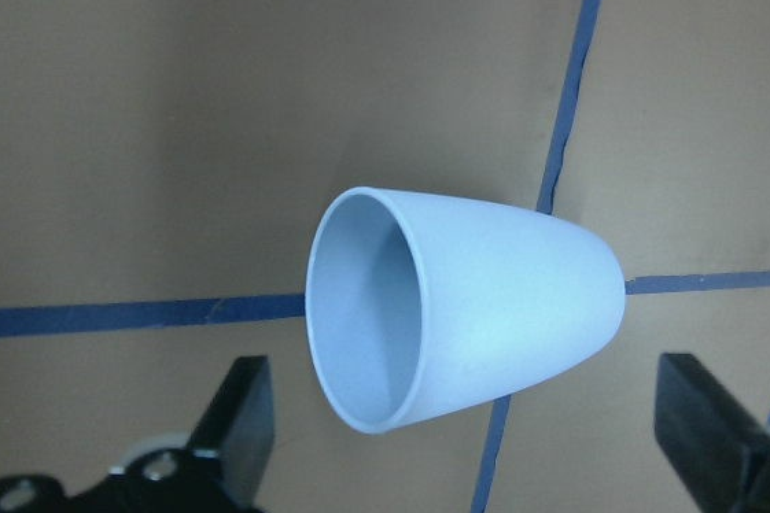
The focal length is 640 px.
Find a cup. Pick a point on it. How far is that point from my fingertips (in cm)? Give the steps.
Where the fingertips would meet: pixel (462, 373), depth ≈ 15.9 cm
Cup: pixel (449, 302), depth ≈ 18.2 cm
Ahead = object depth - fingertip depth = 18.2 - 15.9 = 2.3 cm
Right of the fingertips ≈ -0.2 cm
Down from the fingertips ≈ -1.4 cm
Straight-line distance = √(ahead² + right² + down²) = √(2.3² + (-0.2)² + (-1.4)²) = 2.7 cm
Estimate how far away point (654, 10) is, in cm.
28.3
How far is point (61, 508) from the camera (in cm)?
9.5
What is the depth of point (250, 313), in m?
0.237
